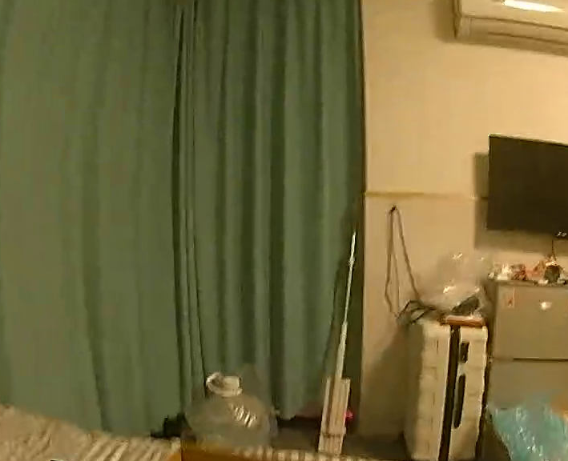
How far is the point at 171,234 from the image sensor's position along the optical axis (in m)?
2.296

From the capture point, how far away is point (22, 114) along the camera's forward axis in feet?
4.191

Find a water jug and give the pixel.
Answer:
(230, 416)

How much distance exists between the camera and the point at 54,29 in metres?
1.389

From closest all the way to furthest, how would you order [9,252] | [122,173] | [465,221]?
[9,252] < [122,173] < [465,221]

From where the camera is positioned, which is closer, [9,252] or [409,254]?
[9,252]

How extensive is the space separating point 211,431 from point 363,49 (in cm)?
177.2

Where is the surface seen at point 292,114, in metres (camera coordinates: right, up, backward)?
(0.039, 0.540, -2.255)

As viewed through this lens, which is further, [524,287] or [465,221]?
[465,221]

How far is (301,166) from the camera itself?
2270mm

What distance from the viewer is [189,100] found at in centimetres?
233.0

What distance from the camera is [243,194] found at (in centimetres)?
231.8

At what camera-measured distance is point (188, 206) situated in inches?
90.92

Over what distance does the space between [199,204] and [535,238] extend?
1.545 metres

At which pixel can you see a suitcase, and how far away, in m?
(445,388), 1.681 m

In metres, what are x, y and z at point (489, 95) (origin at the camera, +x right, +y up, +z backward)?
(0.909, 0.643, -2.052)

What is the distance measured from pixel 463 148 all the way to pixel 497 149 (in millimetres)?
158

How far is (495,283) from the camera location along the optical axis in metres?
1.708

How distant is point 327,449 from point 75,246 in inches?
52.61
